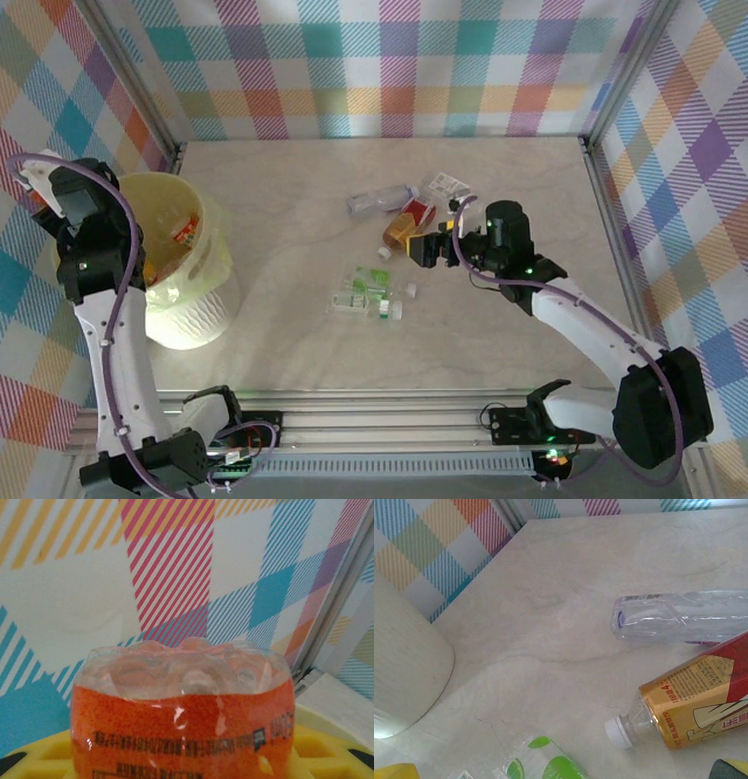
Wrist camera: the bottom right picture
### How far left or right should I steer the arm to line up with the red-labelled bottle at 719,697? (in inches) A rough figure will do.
right by 5 inches

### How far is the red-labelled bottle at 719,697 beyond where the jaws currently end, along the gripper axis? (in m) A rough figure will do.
around 0.13 meters

